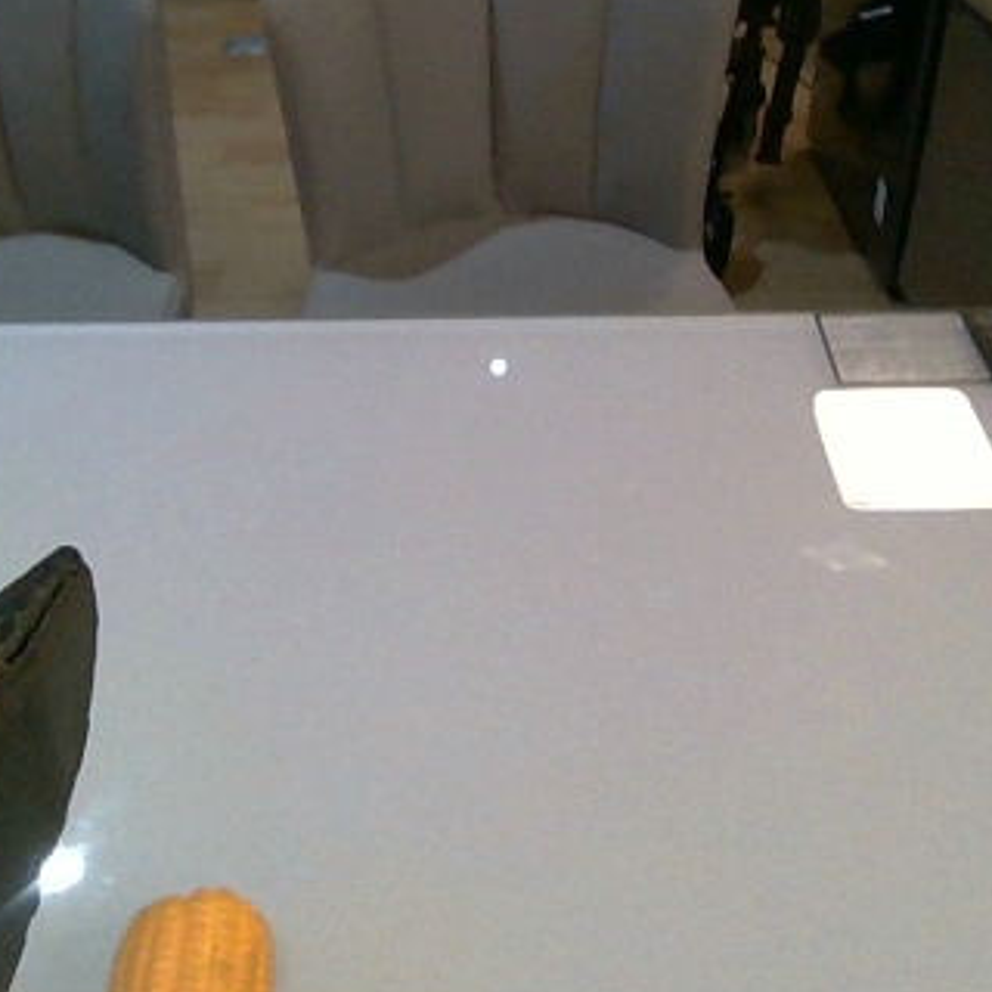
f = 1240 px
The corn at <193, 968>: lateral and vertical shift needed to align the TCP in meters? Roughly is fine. 0.10 to the left / 0.29 down
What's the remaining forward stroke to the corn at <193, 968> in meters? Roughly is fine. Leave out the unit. 0.15
